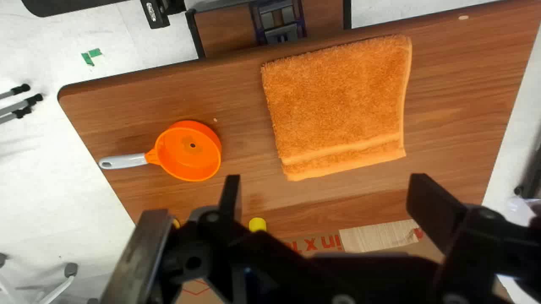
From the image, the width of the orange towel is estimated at 180 millimeters.
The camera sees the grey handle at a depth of 451 millimeters.
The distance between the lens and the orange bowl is 461 millimeters.
